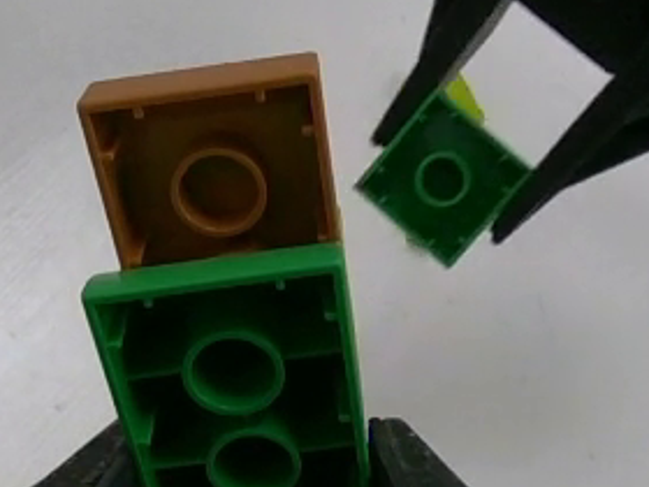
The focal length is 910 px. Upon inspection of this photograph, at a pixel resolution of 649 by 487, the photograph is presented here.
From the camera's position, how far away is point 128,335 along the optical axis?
0.401ft

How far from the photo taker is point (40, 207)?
44.2cm

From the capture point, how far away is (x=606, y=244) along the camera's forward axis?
2.022 feet

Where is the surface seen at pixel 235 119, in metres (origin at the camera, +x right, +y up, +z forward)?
(-0.012, 0.017, 0.127)

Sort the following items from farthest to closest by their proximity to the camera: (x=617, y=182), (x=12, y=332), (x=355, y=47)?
(x=617, y=182)
(x=355, y=47)
(x=12, y=332)

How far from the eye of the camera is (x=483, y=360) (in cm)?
52.6

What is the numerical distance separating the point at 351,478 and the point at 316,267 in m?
0.037

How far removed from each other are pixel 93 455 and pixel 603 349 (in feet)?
1.644

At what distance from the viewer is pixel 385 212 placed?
230 mm

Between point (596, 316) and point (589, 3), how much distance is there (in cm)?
35.5

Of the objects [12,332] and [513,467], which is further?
[513,467]

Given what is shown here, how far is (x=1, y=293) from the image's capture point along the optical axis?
41.3 cm

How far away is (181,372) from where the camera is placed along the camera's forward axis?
0.397 feet

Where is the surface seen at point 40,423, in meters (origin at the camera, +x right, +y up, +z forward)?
(-0.127, -0.080, 0.395)

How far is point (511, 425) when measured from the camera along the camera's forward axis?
515 millimetres

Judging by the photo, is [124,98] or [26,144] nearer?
[124,98]

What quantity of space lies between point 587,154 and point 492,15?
4.0 cm

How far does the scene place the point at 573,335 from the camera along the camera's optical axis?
56.8 cm

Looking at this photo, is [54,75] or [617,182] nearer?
[54,75]

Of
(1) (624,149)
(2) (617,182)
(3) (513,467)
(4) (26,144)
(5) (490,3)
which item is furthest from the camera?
(2) (617,182)

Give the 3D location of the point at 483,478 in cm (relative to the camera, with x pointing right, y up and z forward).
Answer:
(8.7, -12.9, 49.0)

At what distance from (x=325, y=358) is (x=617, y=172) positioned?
1.849ft

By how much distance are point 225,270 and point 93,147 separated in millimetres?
25
